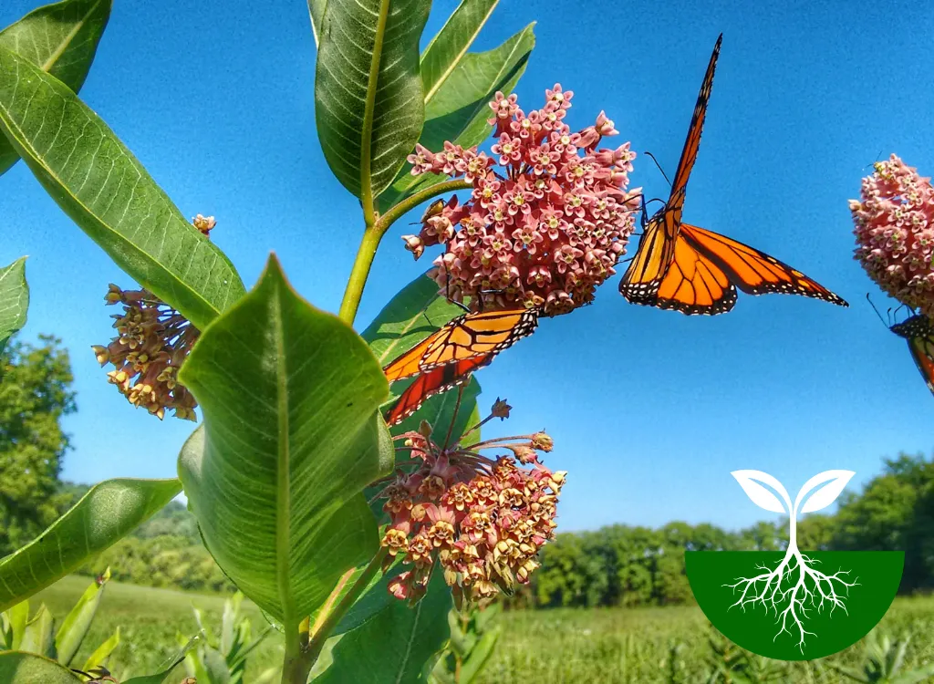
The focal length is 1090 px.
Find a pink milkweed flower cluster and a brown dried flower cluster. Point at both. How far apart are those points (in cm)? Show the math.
Pink milkweed flower cluster: pixel (530, 210), depth ≈ 32.2 cm
Brown dried flower cluster: pixel (151, 348), depth ≈ 34.9 cm
Difference in the image plane ≈ 12.6 cm
Depth difference = 34.9 - 32.2 = 2.7 cm
Straight-line distance = sqrt(difference in the image plane^2 + depth difference^2) = sqrt(12.6^2 + 2.7^2) = 12.9 cm
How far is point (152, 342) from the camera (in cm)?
35.1
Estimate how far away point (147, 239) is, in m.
0.283
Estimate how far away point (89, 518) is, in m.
0.277
